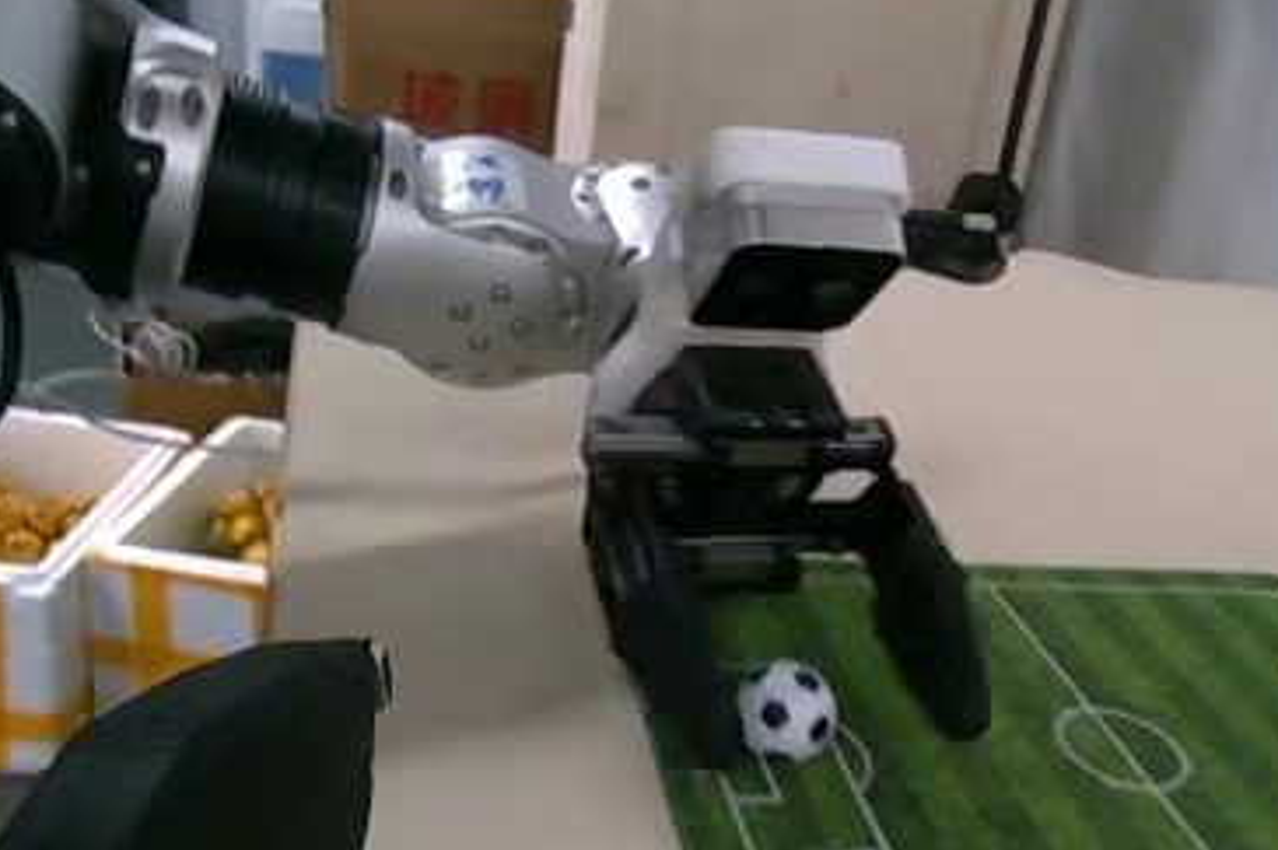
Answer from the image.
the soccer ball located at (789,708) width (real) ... 2.2 cm
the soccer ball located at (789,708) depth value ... 30.9 cm
